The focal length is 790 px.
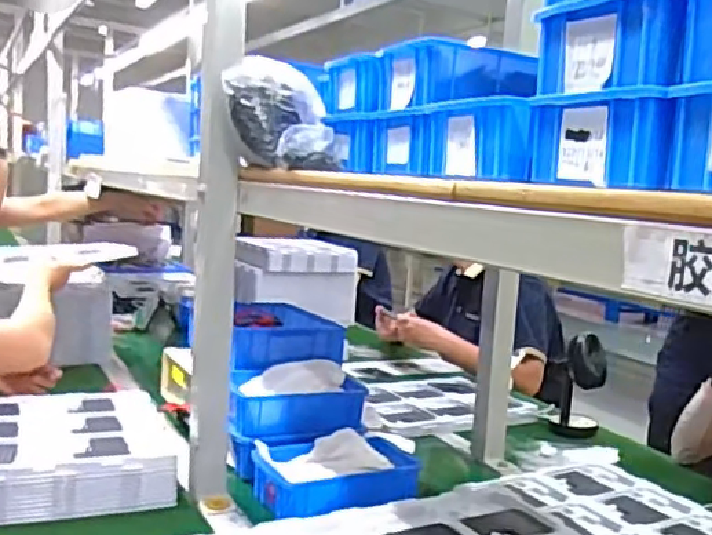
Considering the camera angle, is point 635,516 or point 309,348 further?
point 309,348

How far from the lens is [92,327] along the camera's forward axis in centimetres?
161.4

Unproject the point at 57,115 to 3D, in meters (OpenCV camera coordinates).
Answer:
(-0.838, -0.429, 2.373)

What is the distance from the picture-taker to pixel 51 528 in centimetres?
94.0

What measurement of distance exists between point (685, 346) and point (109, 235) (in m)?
1.804

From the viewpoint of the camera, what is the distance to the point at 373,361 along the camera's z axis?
1.889 metres

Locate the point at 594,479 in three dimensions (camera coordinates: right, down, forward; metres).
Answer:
(0.343, 0.304, 1.095)

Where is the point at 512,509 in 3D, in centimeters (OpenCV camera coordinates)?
(17.5, 27.0, 85.7)

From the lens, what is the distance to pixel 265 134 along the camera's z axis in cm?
89.2

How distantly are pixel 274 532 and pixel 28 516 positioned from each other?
330 mm

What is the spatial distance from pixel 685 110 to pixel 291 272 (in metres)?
1.727

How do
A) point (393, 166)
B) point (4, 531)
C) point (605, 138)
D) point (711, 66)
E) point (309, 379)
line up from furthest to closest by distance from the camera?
point (309, 379) → point (4, 531) → point (393, 166) → point (605, 138) → point (711, 66)

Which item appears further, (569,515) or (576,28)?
(569,515)

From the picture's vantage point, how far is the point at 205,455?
3.302ft

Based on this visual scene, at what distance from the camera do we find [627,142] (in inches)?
18.87

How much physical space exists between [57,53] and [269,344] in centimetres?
155.0

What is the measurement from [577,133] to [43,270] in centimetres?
110.1

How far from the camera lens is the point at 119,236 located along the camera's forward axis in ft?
8.755

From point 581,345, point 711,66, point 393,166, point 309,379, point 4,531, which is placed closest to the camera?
point 711,66

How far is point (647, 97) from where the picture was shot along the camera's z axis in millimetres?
464

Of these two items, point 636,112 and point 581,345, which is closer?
point 636,112

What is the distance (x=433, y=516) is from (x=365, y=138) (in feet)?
1.325

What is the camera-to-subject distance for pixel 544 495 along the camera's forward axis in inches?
40.44
